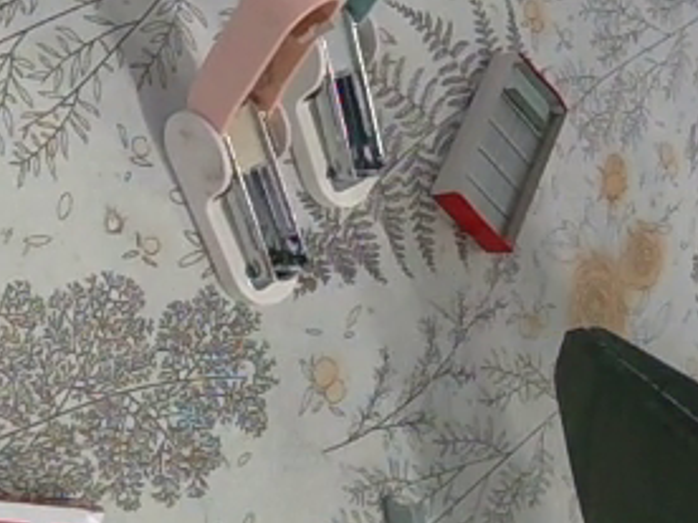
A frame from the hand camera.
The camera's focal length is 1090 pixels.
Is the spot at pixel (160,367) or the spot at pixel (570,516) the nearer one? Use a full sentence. Comparing how far the spot at pixel (160,367) and the spot at pixel (570,516) are from the camera, the nearer is the spot at pixel (160,367).
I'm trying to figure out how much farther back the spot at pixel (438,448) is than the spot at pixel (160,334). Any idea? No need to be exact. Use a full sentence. The spot at pixel (438,448) is farther from the camera than the spot at pixel (160,334) by 0.08 m.
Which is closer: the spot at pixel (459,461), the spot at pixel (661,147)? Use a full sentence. Out of the spot at pixel (459,461) and the spot at pixel (661,147), closest to the camera is the spot at pixel (459,461).
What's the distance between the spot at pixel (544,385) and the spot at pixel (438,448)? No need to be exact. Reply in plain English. Straight-line distance, the spot at pixel (544,385) to the spot at pixel (438,448): 0.07 m.
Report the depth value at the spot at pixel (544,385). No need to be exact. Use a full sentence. Along the camera's viewing axis, the spot at pixel (544,385) is 0.43 m out.
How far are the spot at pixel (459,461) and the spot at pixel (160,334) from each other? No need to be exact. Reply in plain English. Straight-line distance, the spot at pixel (459,461) to the spot at pixel (160,334): 0.14 m.
